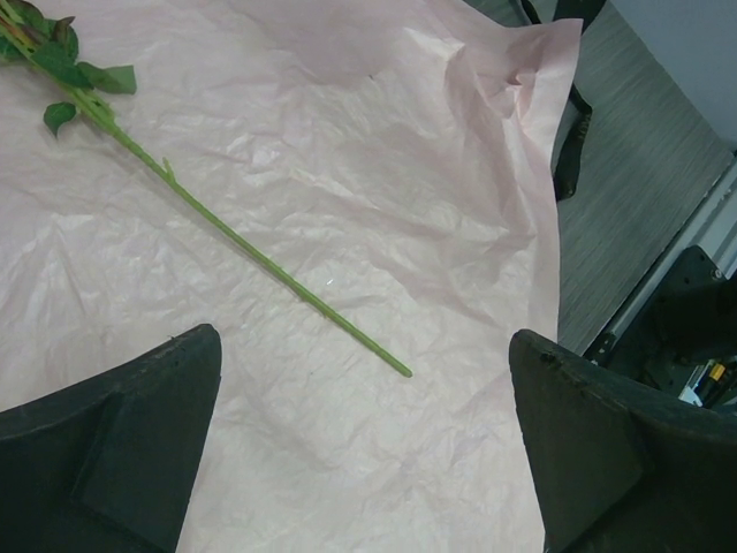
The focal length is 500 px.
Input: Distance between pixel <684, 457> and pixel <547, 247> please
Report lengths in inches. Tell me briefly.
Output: From pixel <684, 457> to pixel <547, 247> it is 14.1 inches.
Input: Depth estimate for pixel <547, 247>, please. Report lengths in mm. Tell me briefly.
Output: Along the camera's viewing axis, pixel <547, 247> is 405 millimetres out.
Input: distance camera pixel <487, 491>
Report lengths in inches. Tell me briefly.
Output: Looking through the camera, pixel <487, 491> is about 13.6 inches away.
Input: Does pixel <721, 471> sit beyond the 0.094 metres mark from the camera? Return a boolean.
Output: false
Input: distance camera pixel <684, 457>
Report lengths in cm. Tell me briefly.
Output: The depth of pixel <684, 457> is 6.5 centimetres.
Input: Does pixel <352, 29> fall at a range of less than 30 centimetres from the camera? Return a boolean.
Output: false
